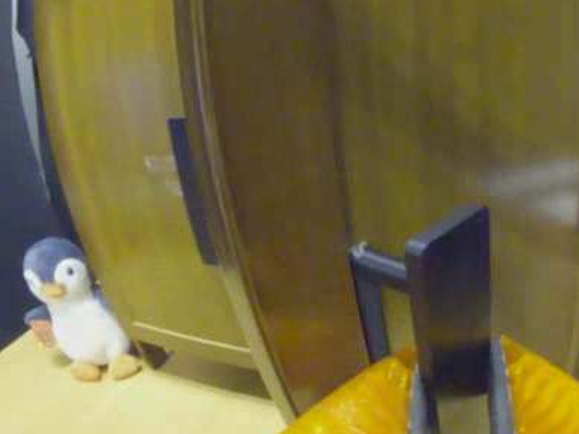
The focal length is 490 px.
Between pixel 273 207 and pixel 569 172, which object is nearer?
pixel 273 207

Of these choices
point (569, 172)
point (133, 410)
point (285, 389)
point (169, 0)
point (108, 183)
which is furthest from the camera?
point (133, 410)

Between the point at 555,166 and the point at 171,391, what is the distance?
0.623m

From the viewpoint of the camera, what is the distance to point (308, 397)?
0.156m

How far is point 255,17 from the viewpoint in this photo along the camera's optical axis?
11.3 cm

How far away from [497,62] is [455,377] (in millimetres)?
151

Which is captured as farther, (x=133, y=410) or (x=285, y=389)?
(x=133, y=410)

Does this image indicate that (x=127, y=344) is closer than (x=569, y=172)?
No

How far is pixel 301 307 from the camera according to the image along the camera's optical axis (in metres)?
0.148

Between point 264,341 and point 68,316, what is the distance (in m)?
0.633

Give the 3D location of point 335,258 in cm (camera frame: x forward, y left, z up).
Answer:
(15.2, -1.4, -1.5)

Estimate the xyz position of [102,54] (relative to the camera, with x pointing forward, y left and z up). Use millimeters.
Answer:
(427, 199, 167)

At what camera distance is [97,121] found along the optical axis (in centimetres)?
46.7

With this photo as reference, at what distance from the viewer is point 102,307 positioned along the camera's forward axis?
2.227 ft

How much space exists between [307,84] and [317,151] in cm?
2.2

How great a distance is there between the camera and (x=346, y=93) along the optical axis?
13.8 centimetres

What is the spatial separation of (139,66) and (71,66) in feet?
0.347

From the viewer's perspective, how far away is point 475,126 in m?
0.183

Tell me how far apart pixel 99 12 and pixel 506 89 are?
0.397m

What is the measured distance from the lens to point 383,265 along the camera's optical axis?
14.9 cm

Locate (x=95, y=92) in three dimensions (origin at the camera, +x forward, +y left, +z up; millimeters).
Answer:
(451, 210, 132)

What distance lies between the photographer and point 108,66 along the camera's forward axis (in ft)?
1.410

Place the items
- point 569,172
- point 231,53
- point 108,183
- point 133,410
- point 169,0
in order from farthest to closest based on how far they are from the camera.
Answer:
1. point 133,410
2. point 108,183
3. point 169,0
4. point 569,172
5. point 231,53
